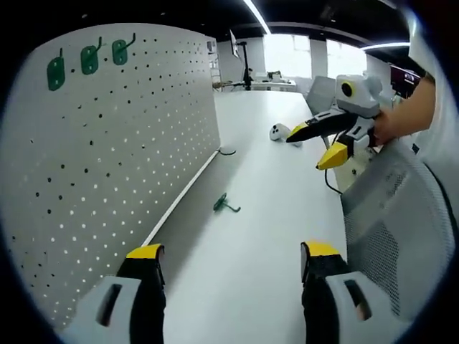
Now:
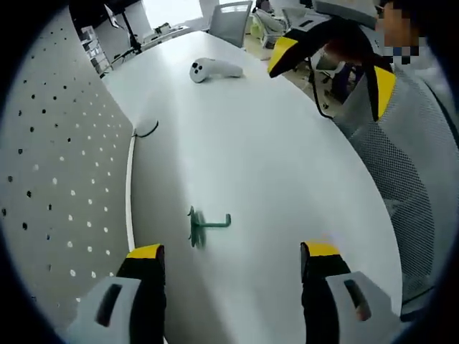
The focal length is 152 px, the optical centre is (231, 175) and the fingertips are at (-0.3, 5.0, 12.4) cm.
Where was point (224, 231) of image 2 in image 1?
[233, 213]
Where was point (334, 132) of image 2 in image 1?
[336, 203]
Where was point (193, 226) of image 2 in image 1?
[220, 202]
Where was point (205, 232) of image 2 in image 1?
[224, 208]
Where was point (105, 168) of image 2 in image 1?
[184, 158]
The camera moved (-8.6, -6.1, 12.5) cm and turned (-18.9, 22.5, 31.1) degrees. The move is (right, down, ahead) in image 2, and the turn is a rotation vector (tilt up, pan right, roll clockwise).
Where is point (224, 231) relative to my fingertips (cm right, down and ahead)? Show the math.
In image 1: (233, 213)
Lens distortion: small
Corrected for the turn = (233, 213) rotated by (18.9, -22.5, -31.1) degrees = (181, 174)
Disparity in y = 174 - 231 = -57 px
Pixels from centre = 174 - 175 = -1 px
Depth = (focal length × move down - pixels from centre × move ahead) / disparity = (152 × (-6.1) - (-1) × 12.5) / (-57) = (-927.2 - (-12.5)) / (-57) = -914.7 / (-57) = 16.0 cm
Right of the camera ≈ -0.7 cm
Down from the camera ≈ 6.3 cm
From the fingertips = (right, down, depth) - fingertips = (-0.7, 6.3, 16.0) - (-0.3, 5.0, 12.4) = (-0.4, 1.3, 3.6) cm
Between the fingers? no
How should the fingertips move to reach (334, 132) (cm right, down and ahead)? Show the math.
In image 1: (336, 203)
Lens distortion: noticeable, but triangulation still works here
Corrected for the turn = (336, 203) rotated by (18.9, -22.5, -31.1) degrees = (255, 117)
Disparity in x = 255 - 334 = -79 px
Pixels from centre = 255 - 231 = 24 px
Depth = (focal length × move right - pixels from centre × move ahead) / disparity = (152 × (-8.6) - 24 × 12.5) / (-79) = (-1307.2 - 300) / (-79) = -1607.2 / (-79) = 20.3 cm
Right of the camera ≈ 17.1 cm
Down from the camera ≈ -7.2 cm
From the fingertips = (right, down, depth) - fingertips = (17.1, -7.2, 20.3) - (-0.3, 5.0, 12.4) = (17.4, -12.2, 7.9) cm
Between the fingers? no
